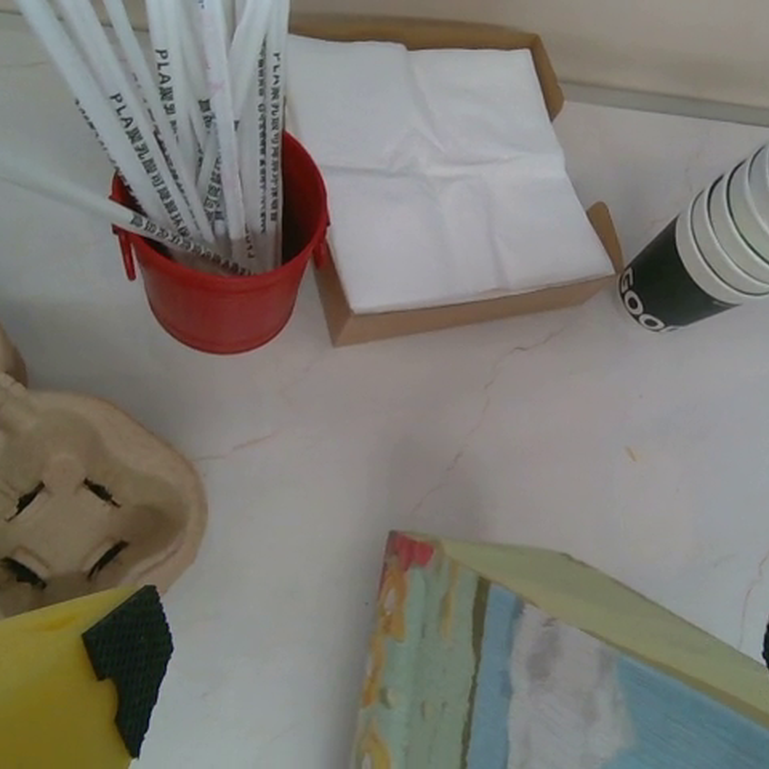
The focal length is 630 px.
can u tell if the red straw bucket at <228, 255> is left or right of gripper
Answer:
Left, judging by the image.
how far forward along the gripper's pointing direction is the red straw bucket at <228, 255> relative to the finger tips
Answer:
I'd say 0.276 m.
